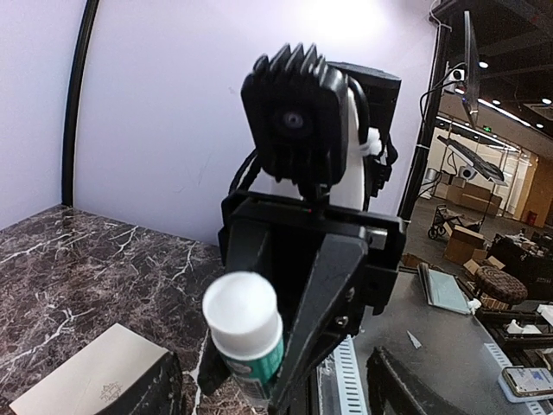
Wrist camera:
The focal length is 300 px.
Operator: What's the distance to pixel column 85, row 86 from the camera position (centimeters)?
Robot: 73.6 cm.
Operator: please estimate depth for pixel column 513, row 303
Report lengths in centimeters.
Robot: 103.9 cm.
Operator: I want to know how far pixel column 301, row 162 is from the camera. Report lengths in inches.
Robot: 4.6 in.
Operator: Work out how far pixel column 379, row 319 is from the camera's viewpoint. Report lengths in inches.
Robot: 21.6 in.
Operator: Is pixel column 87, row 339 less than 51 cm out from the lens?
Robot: Yes.
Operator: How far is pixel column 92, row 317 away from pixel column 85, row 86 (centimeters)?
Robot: 70.2 cm.
